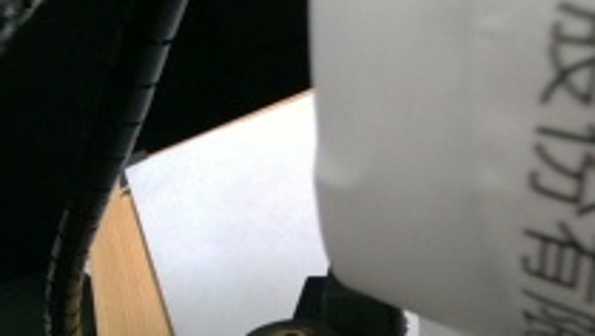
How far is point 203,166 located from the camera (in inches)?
15.62

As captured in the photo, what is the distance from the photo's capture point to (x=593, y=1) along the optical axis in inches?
1.74

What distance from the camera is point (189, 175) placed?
39.4 cm

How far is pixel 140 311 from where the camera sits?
0.310m

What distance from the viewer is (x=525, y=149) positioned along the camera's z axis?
0.052 meters

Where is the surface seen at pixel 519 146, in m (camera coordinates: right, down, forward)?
(0.019, -0.002, 0.052)

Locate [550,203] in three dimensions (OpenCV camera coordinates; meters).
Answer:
(0.022, 0.003, 0.051)

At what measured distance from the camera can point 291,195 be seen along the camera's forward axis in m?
0.341

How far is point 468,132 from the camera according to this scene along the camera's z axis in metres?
0.055

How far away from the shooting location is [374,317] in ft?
0.262

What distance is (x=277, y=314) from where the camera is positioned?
0.878 ft
